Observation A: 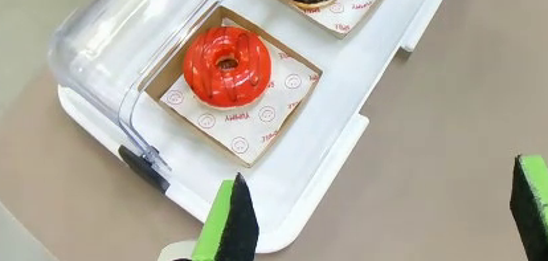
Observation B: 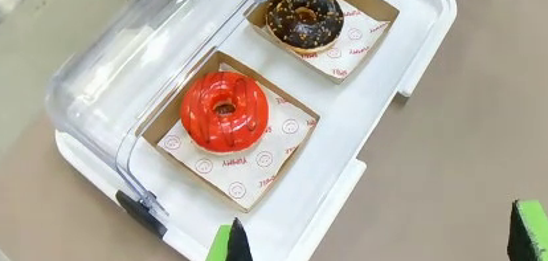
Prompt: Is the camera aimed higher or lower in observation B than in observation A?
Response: Higher.

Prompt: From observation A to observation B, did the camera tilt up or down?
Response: Up.

